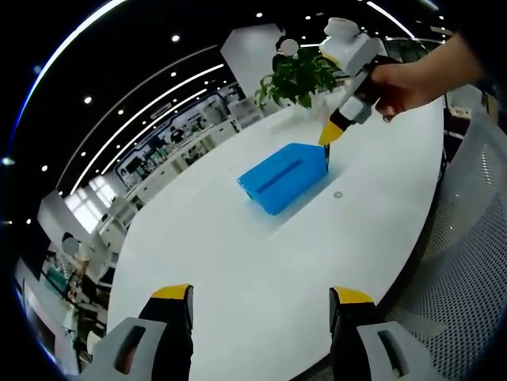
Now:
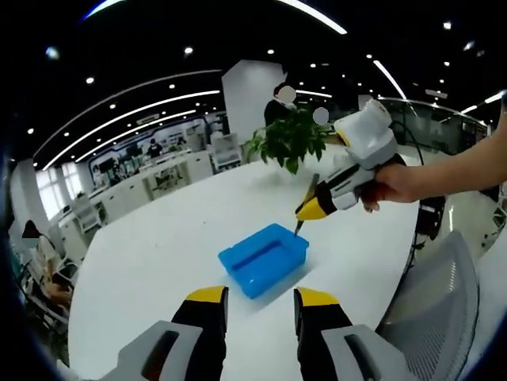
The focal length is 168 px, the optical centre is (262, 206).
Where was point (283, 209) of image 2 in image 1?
[304, 138]
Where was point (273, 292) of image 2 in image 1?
[297, 205]
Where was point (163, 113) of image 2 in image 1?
[174, 100]
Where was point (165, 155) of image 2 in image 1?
[188, 137]
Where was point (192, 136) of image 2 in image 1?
[209, 111]
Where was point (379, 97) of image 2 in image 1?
[387, 38]
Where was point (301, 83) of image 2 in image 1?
[303, 37]
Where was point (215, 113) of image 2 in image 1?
[227, 85]
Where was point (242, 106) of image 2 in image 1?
[250, 71]
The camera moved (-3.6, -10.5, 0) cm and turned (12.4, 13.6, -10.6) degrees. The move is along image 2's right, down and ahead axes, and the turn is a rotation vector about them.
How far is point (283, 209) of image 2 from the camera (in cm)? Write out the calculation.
Match in image 1: (304, 138)
Lens distortion: too large to triangulate
Estimated depth ≈ 58.7 cm
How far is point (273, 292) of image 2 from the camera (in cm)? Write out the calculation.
Match in image 1: (297, 205)
Lens distortion: too large to triangulate
Estimated depth ≈ 30.5 cm
